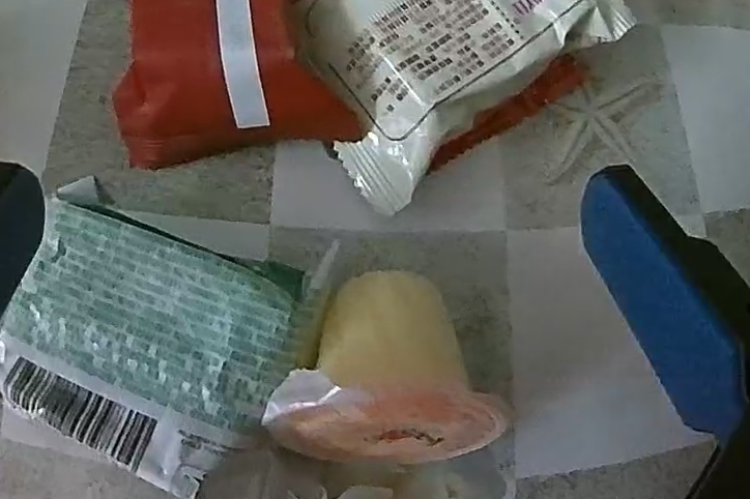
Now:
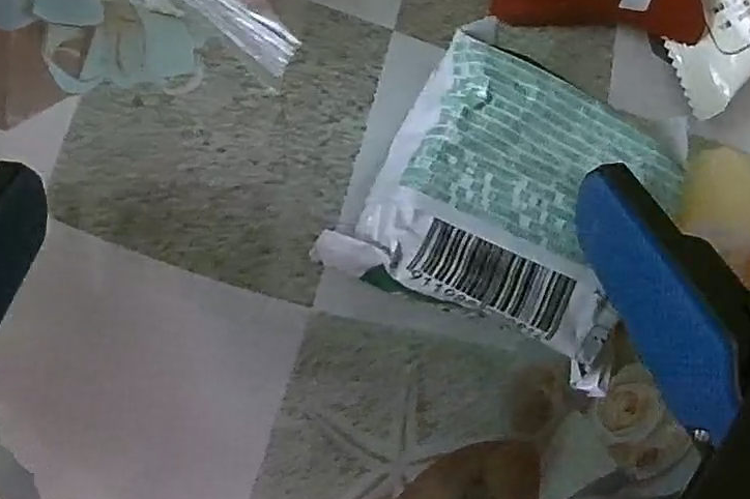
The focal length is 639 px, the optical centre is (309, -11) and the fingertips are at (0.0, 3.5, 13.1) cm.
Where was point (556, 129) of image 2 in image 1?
[128, 274]
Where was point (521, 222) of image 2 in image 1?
[94, 362]
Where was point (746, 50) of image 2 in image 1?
[414, 131]
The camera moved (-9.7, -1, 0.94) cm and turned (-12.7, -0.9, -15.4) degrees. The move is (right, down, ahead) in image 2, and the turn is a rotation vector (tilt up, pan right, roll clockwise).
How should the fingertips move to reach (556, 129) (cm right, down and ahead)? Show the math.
Same point in image 1: (128, 274)
Lens distortion: too large to triangulate
Depth by eye ~ 11.9 cm
Right of the camera ~ 4.9 cm
Down from the camera ~ 2.8 cm
Offset = (right, down, depth) - fingertips = (4.9, 2.8, 11.9) - (0.0, 3.5, 13.1) = (4.9, -0.7, -1.2) cm
Between the fingers? maybe
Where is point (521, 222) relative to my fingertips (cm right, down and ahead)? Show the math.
Same point in image 1: (94, 362)
Lens distortion: too large to triangulate
Depth by eye ~ 11.1 cm
Right of the camera ~ 4.0 cm
Down from the camera ~ 4.4 cm
Offset = (right, down, depth) - fingertips = (4.0, 4.4, 11.1) - (0.0, 3.5, 13.1) = (4.0, 0.9, -2.0) cm
Between the fingers? maybe
